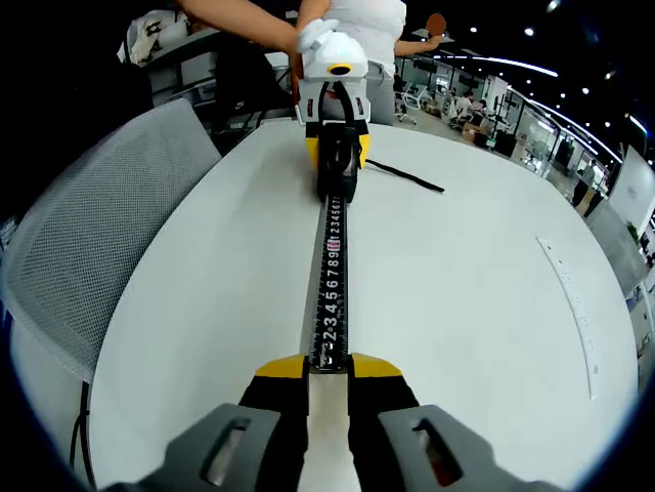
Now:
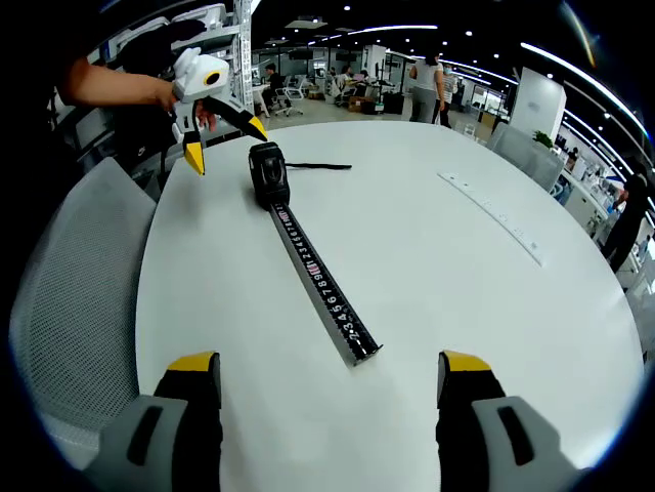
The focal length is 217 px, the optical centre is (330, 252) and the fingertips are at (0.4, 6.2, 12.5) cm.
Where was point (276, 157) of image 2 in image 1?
[350, 139]
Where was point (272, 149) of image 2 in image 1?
[348, 129]
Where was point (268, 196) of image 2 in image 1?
[327, 183]
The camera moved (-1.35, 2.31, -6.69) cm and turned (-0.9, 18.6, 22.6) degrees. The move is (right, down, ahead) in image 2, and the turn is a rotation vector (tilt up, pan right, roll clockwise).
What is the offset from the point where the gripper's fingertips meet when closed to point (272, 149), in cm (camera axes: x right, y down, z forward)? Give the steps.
Same point in image 1: (348, 129)
Lens distortion: too large to triangulate
Depth ≈ 26.2 cm
Right of the camera ≈ -7.8 cm
Down from the camera ≈ -13.9 cm
Offset = (right, down, depth) − fingertips = (-7.8, -13.9, 26.2) − (0.4, 6.2, 12.5) = (-8.2, -20.1, 13.7) cm
Between the fingers? no
